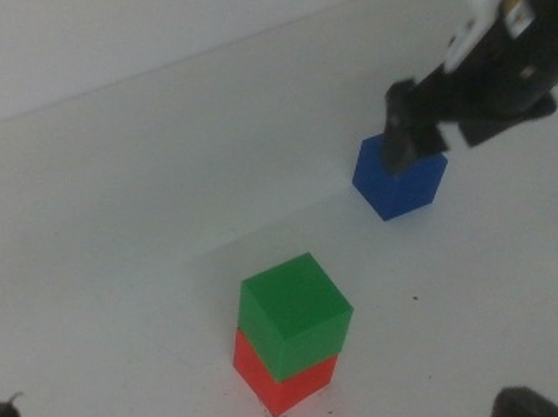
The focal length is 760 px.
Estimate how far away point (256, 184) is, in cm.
66.5
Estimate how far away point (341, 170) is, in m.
0.676
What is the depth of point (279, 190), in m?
0.659
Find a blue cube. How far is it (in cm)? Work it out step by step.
Location: (395, 192)
Edges: (357, 169), (435, 193)
Size in pixels = √((435 - 357)² + (193 - 169)²) = 82 px
Actual size ≈ 6.8 cm
Depth = focal length × actual size / size in pixels = 760 × 6.8 / 82 = 63.0 cm
